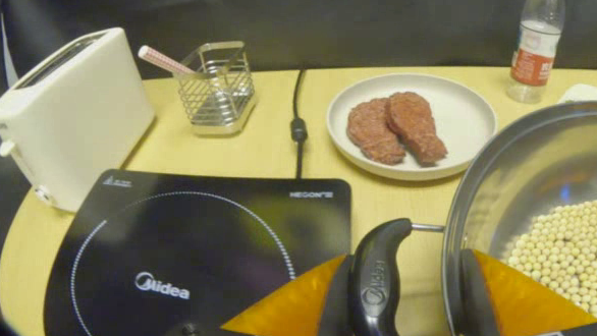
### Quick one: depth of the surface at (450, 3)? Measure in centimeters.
That's 41.2 cm.

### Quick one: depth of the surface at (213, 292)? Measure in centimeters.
That's 21.3 cm.

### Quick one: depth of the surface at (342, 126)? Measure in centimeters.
That's 40.5 cm.

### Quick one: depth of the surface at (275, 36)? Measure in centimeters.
That's 51.1 cm.

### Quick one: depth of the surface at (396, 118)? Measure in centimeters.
That's 36.9 cm.

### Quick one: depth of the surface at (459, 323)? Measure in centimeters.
That's 10.0 cm.

